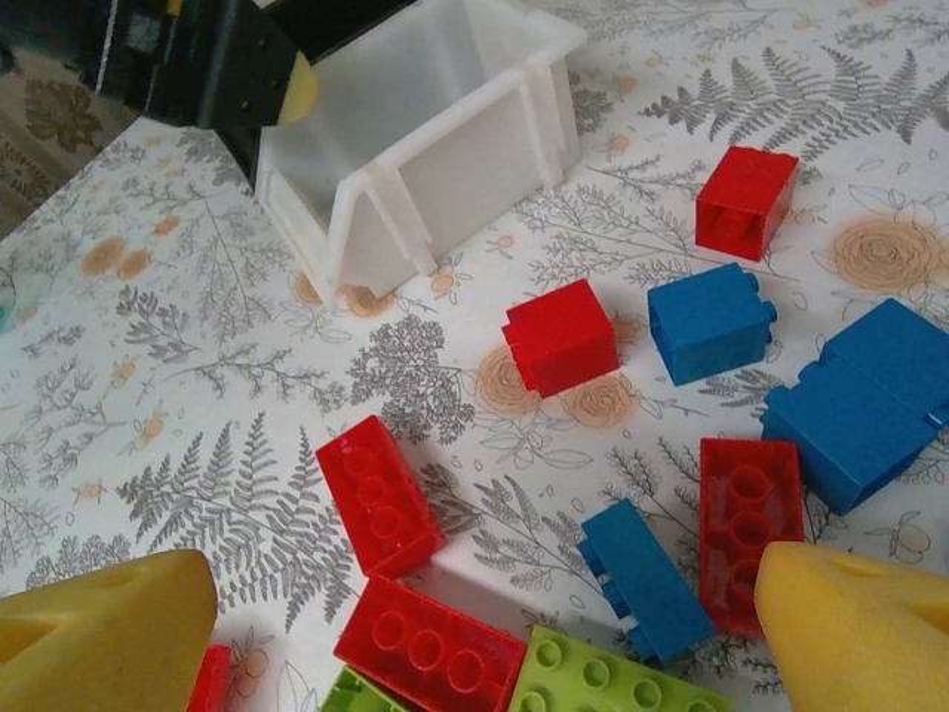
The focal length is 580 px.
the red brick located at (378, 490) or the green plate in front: green plate
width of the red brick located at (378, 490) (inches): 1.4
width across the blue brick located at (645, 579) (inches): 1.0
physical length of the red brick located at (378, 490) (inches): 2.6
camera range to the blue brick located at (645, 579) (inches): 7.2
